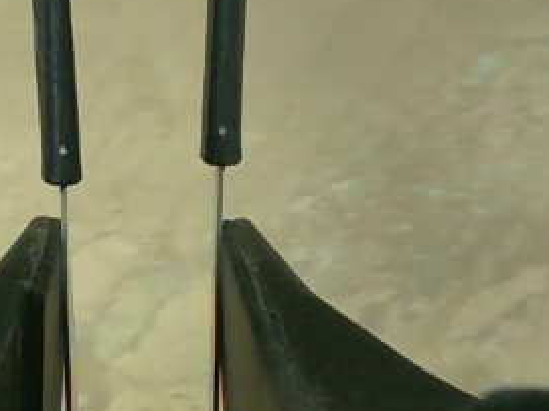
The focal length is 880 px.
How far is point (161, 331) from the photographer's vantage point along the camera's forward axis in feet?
1.172

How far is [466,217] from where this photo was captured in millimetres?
380

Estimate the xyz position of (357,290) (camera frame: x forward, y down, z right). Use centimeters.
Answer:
(37.8, 3.5, 3.3)

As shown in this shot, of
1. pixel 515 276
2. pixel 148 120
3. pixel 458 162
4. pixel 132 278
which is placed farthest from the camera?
pixel 515 276

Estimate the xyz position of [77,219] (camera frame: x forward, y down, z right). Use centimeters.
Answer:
(32.8, 0.5, -7.5)

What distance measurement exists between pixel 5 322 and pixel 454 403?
4.8cm

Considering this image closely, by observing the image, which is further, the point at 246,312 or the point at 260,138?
the point at 260,138

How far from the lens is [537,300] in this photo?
1.339ft

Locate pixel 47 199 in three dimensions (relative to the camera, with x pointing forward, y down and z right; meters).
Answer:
(0.322, -0.002, -0.085)

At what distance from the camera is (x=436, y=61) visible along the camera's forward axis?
1.143 ft

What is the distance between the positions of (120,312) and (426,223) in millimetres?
130

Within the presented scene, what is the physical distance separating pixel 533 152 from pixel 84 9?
19.4 cm

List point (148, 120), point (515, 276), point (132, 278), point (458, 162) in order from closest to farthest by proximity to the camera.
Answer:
point (148, 120), point (132, 278), point (458, 162), point (515, 276)

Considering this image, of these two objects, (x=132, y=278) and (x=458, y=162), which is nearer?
(x=132, y=278)

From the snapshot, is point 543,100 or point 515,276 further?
point 515,276

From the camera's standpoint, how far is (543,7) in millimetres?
353

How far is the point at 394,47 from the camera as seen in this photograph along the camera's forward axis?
0.340 meters

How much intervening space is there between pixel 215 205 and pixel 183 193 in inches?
0.56

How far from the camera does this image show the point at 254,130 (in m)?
0.336

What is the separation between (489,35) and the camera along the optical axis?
1.151 feet

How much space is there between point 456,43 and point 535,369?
6.39 inches

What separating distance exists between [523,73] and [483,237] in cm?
7.1

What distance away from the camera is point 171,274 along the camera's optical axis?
0.349 metres
